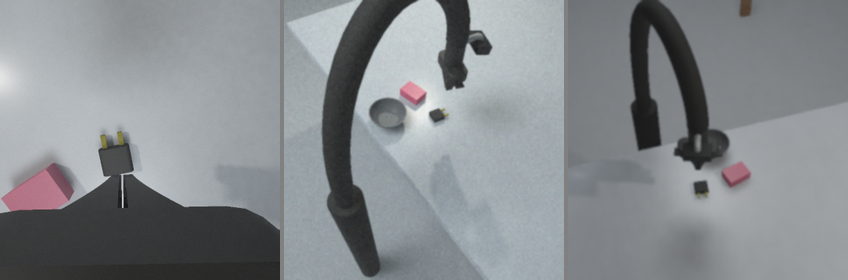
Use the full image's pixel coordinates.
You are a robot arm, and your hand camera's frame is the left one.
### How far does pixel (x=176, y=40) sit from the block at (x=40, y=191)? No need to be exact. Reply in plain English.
As the crow flies, the block at (x=40, y=191) to pixel (x=176, y=40) is 253mm.

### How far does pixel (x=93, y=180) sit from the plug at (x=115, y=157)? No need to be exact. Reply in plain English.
As the crow flies, the plug at (x=115, y=157) to pixel (x=93, y=180) is 51mm.

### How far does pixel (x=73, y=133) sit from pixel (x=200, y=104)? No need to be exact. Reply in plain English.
As the crow flies, pixel (x=200, y=104) to pixel (x=73, y=133) is 171mm.

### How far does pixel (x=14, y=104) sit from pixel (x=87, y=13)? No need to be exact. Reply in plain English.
As the crow flies, pixel (x=87, y=13) to pixel (x=14, y=104) is 147mm.

